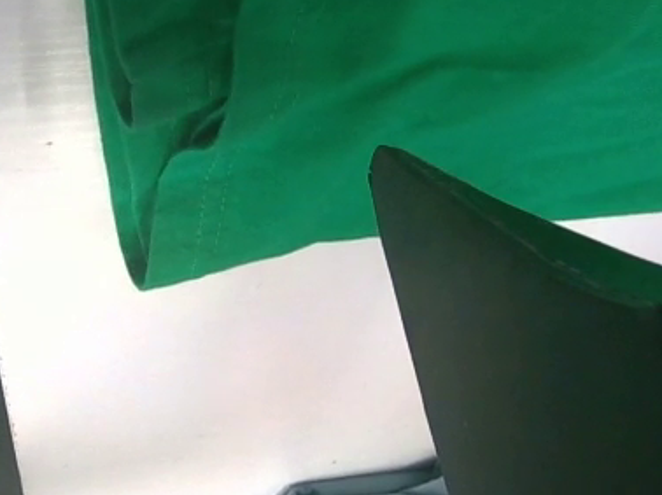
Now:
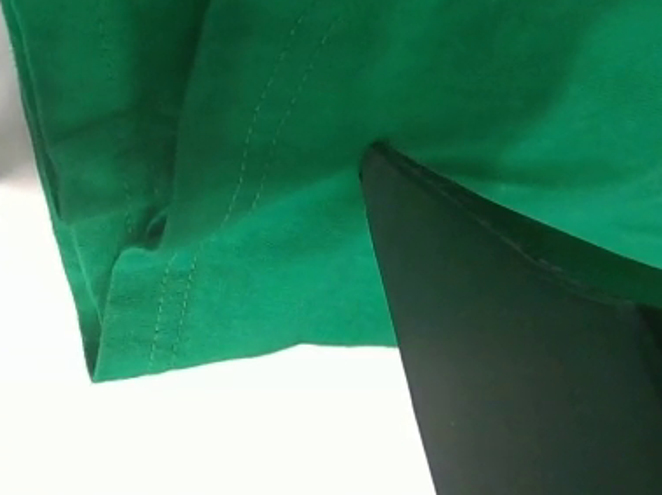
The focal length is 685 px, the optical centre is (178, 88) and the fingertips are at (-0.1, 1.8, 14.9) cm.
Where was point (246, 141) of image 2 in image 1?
[291, 41]
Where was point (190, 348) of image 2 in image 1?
[226, 250]
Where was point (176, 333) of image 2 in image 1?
[215, 236]
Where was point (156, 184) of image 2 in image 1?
[212, 87]
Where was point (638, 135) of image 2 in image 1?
[603, 13]
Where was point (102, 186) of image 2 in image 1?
[169, 89]
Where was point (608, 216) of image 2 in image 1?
[577, 94]
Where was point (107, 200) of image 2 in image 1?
[172, 102]
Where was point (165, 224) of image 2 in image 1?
[222, 122]
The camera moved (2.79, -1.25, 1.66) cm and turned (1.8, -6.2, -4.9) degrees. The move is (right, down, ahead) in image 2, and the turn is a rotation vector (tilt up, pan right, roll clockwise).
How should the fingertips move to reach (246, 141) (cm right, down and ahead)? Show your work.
In image 1: (291, 41)
Lens distortion: small
Without the rotation = (291, 41) rotated by (-1.8, 6.2, 4.9) degrees = (371, 75)
Parallax in x = 371 - 246 = 125 px
Pixels from centre = 371 - 178 = 193 px
Depth = (focal length * move right - pixels from centre * move ahead) / parallax = (685 * 2.79 - 193 * 1.66) / 125 = (1911.15 - 320.38) / 125 = 1590.77 / 125 = 12.7 cm
Right of the camera = (x - centre x) * depth / focal length = (246 - 178) * 12.7 / 685 = 1.3 cm
Down from the camera = (y - centre y) * depth / focal length = (141 - 88) * 12.7 / 685 = 1.0 cm
Offset = (right, down, depth) - fingertips = (1.3, 1.0, 12.7) - (-0.1, 1.8, 14.9) = (1.4, -0.8, -2.2) cm
If I closed now, would that point be between the fingertips? no
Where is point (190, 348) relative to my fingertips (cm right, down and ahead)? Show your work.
In image 1: (226, 250)
Lens distortion: small
Without the rotation = (226, 250) rotated by (-1.8, 6.2, 4.9) degrees = (287, 282)
Parallax in x = 287 - 190 = 97 px
Pixels from centre = 287 - 178 = 109 px
Depth = (focal length * move right - pixels from centre * move ahead) / parallax = (685 * 2.79 - 109 * 1.66) / 97 = (1911.15 - 180.94) / 97 = 1730.21 / 97 = 17.8 cm
Right of the camera = (x - centre x) * depth / focal length = (190 - 178) * 17.8 / 685 = 0.3 cm
Down from the camera = (y - centre y) * depth / focal length = (348 - 88) * 17.8 / 685 = 6.8 cm
Offset = (right, down, depth) - fingertips = (0.3, 6.8, 17.8) - (-0.1, 1.8, 14.9) = (0.4, 5.0, 2.9) cm
If I closed now, would that point be between the fingertips? no
